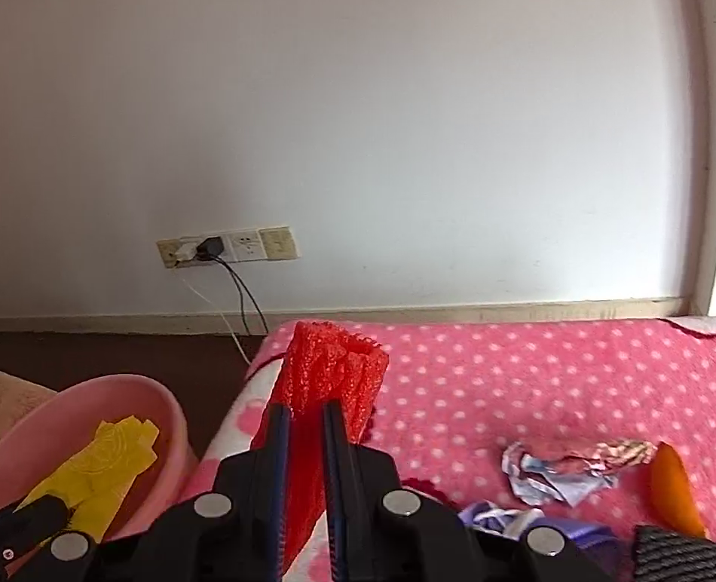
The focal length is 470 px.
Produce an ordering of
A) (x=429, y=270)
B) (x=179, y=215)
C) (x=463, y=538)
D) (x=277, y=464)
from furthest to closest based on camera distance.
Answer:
(x=179, y=215), (x=429, y=270), (x=277, y=464), (x=463, y=538)

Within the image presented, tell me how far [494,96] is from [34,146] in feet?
4.33

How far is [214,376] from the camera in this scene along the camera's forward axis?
120.7 cm

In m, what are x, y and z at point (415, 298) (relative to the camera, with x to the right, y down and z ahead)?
(0.141, 0.017, 1.132)

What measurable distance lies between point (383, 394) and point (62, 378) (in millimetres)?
1469

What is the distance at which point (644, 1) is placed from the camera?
24.56 inches

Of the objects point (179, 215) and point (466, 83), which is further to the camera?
point (179, 215)

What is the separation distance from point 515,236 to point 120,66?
1026 millimetres

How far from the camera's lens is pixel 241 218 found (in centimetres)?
112.4

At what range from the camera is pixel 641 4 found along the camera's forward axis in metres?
0.63

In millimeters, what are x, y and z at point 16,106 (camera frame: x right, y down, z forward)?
(-1046, -592, 1075)

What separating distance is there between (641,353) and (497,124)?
0.67 m

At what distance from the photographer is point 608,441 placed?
0.803 ft

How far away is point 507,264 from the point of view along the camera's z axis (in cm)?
102.0

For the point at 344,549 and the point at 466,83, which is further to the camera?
the point at 466,83

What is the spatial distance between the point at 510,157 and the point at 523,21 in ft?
0.92

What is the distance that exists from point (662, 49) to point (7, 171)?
6.195 ft

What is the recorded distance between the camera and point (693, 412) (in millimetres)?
248

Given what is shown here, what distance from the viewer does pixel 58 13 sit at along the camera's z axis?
88.3 centimetres

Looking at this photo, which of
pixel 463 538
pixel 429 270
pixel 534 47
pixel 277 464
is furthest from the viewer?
pixel 429 270

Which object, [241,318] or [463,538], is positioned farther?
[241,318]

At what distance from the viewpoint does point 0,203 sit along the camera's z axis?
4.345 ft

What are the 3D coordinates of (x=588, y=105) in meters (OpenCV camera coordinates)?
(0.459, -0.361, 0.780)
